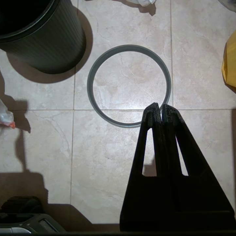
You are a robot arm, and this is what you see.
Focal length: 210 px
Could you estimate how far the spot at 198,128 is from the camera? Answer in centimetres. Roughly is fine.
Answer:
61 cm
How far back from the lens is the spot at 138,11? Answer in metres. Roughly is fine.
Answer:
0.68 m
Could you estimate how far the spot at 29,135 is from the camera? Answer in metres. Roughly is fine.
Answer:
0.68 m
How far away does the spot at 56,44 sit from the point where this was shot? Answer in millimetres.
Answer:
524 mm
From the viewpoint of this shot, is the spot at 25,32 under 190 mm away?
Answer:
no
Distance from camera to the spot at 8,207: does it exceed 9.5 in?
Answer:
yes
